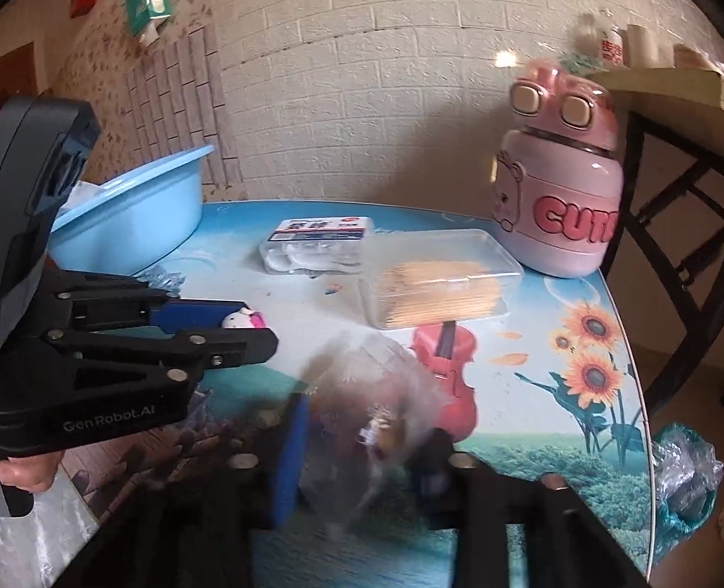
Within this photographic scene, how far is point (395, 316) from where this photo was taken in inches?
6.62

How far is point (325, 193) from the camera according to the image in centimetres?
86.4

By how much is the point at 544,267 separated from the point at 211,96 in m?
1.035

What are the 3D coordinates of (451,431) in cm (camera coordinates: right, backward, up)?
(3.8, -11.7, -5.7)

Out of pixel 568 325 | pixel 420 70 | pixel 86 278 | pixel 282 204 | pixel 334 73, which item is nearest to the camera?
pixel 86 278

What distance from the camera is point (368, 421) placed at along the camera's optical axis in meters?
0.110

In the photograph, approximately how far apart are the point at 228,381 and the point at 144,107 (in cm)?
134.3

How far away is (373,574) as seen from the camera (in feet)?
0.234

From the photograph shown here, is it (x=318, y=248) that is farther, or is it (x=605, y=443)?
(x=318, y=248)

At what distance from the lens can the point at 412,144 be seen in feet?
2.263

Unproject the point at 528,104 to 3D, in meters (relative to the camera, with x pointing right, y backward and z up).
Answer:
(0.109, -0.155, 0.126)

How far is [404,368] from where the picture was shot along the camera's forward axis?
0.137 metres

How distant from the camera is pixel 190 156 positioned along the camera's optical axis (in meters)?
0.240

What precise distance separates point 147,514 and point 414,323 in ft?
0.501

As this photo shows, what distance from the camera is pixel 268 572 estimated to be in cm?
7.1

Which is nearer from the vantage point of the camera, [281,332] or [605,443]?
[605,443]

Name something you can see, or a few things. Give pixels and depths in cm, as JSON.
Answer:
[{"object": "smooth blue basin", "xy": [137, 211], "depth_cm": 21.7}]

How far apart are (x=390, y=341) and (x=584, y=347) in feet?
0.390
